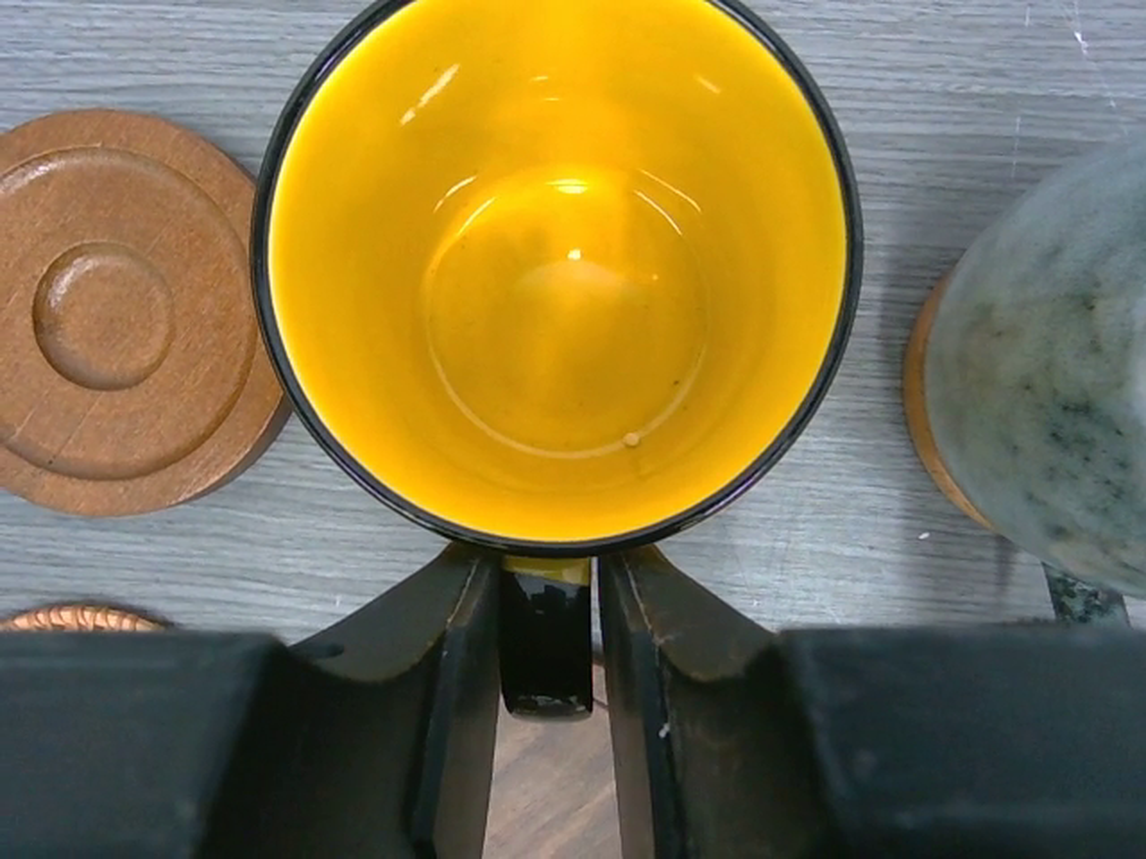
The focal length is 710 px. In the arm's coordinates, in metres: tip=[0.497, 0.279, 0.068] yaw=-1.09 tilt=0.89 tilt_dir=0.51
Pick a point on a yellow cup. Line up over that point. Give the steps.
Yellow cup: pixel (555, 246)
Where the gripper would land: (553, 521)
Offset right in the image ≈ 0.000 m
Offset up in the image ≈ 0.055 m
Image right, in the arm's axes = (cos(yaw), sin(yaw)) = (cos(-1.09), sin(-1.09)) = (0.462, -0.887)
Image up, in the arm's axes = (-sin(yaw), cos(yaw)) = (0.887, 0.462)
Move = offset right × image right + offset up × image up = 0.000 × (0.462, -0.887) + 0.055 × (0.887, 0.462) = (0.049, 0.025) m
Goal = tip + move = (0.497, 0.279) + (0.049, 0.025) = (0.546, 0.304) m
Length of the move = √(0.049² + 0.025²) = 0.055 m
Already lined up (within 0.02 m)? 0.055 ≥ 0.02, so no
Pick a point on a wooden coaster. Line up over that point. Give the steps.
Wooden coaster: pixel (140, 394)
Where the gripper would land: (553, 521)
Offset right in the image ≈ -0.115 m
Offset up in the image ≈ 0.031 m
Image right, in the arm's axes = (cos(yaw), sin(yaw)) = (cos(-1.09), sin(-1.09)) = (0.462, -0.887)
Image up, in the arm's axes = (-sin(yaw), cos(yaw)) = (0.887, 0.462)
Move = offset right × image right + offset up × image up = -0.115 × (0.462, -0.887) + 0.031 × (0.887, 0.462) = (-0.026, 0.116) m
Goal = tip + move = (0.497, 0.279) + (-0.026, 0.116) = (0.471, 0.395) m
Length of the move = √((-0.026)² + 0.116²) = 0.119 m
Already lined up (within 0.02 m)? 0.119 ≥ 0.02, so no
